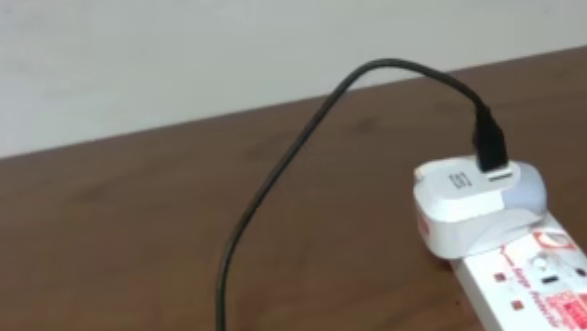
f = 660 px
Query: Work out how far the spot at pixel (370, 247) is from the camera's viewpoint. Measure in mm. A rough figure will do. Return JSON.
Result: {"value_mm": 407}
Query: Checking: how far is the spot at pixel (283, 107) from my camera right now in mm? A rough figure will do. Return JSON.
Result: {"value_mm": 620}
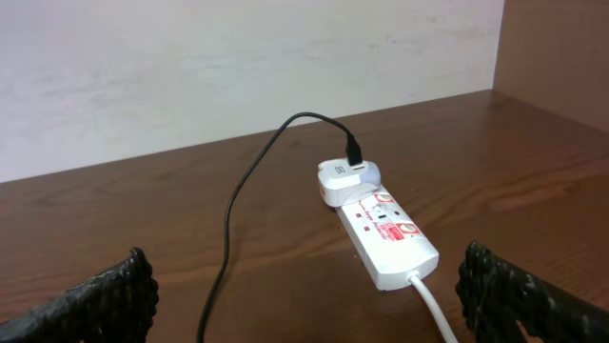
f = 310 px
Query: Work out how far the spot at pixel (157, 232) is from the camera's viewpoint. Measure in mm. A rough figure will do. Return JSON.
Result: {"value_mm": 392}
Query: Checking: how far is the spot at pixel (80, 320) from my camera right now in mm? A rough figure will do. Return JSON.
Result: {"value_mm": 66}
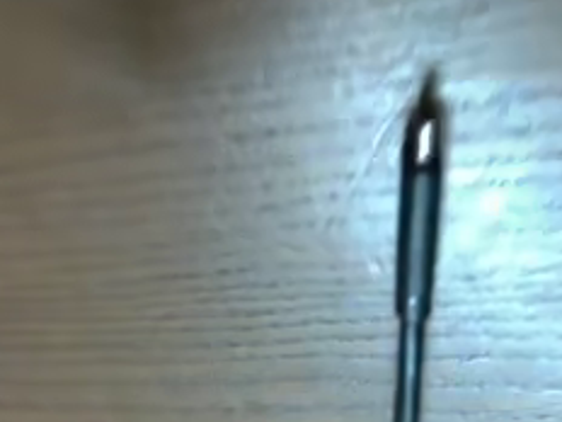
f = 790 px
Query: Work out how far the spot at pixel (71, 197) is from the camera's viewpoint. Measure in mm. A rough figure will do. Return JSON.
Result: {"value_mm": 144}
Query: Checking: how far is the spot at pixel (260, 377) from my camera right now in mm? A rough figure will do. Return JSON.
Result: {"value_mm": 158}
